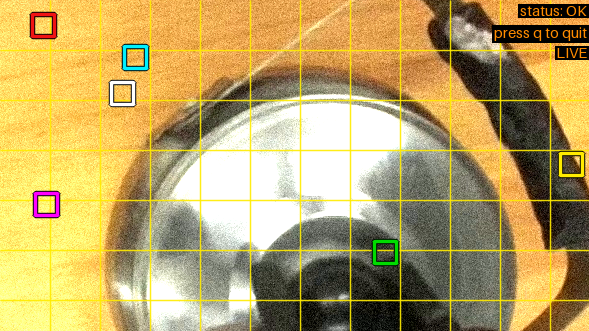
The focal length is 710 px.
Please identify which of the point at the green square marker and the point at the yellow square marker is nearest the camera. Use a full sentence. Out of the point at the green square marker and the point at the yellow square marker, closest to the camera is the point at the green square marker.
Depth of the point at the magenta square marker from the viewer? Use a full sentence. From the lens, the point at the magenta square marker is about 9.5 inches away.
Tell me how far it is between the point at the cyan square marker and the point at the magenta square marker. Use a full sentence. The actual distance between the point at the cyan square marker and the point at the magenta square marker is close to 2.3 inches.
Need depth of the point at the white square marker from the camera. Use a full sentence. The point at the white square marker appears at a camera distance of 9.6 inches.
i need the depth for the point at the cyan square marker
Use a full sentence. In camera coordinates, the point at the cyan square marker has a depth of 9.6 inches.
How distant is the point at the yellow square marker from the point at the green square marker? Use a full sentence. Measured in 3D, the distance from the point at the green square marker to the point at the yellow square marker is 2.8 inches.
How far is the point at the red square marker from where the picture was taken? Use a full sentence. Along the camera's viewing axis, the point at the red square marker is 9.3 inches out.
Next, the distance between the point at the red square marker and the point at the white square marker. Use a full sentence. Going straight from the point at the red square marker to the point at the white square marker covers 1.3 inches.
